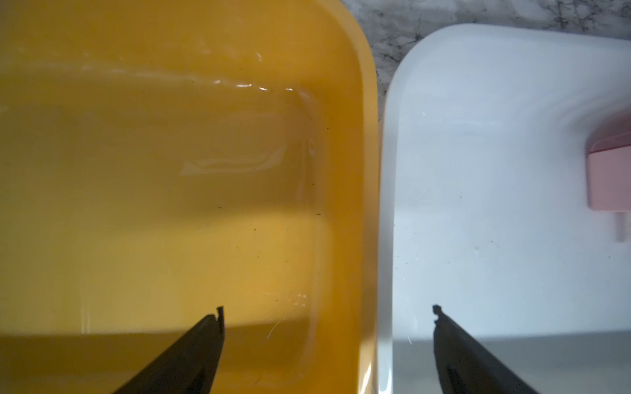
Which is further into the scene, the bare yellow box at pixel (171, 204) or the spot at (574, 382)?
The more distant is the spot at (574, 382).
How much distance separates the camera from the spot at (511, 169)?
19 centimetres, roughly.
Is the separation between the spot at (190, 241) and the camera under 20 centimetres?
Yes
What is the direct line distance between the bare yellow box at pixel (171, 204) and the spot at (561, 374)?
Straight line: 35 centimetres.
